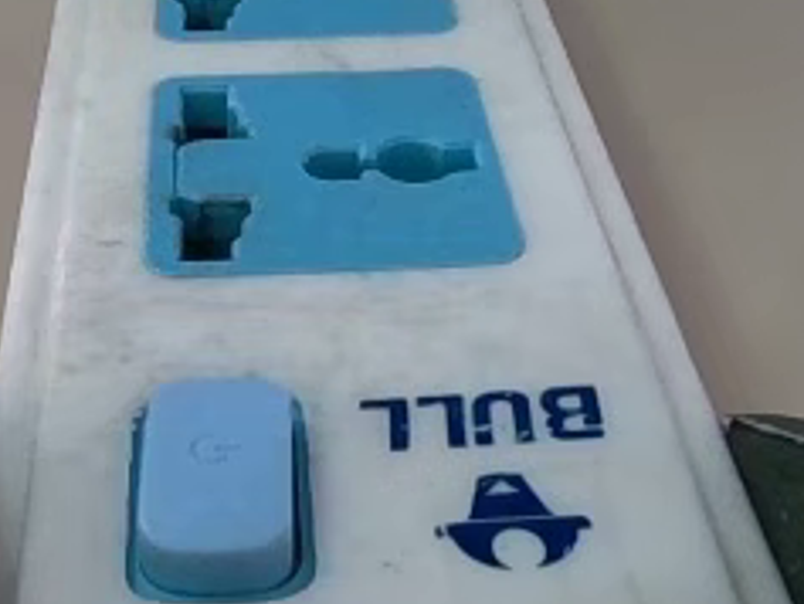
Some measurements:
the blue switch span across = 0.5 in.
